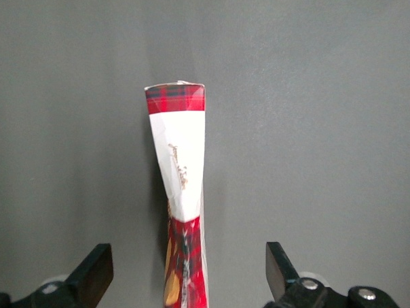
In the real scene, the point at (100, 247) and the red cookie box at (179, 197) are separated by 0.059 metres, point to point.
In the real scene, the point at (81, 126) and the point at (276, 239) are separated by 0.247 metres, point to point.
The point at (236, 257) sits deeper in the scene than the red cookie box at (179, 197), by 0.116 metres.
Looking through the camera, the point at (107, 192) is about 0.288 metres away.
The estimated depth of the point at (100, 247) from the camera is 0.138 metres.
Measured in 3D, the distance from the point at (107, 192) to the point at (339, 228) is 0.262 metres.
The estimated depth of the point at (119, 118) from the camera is 0.282 metres.
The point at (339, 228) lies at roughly 0.293 metres from the camera.
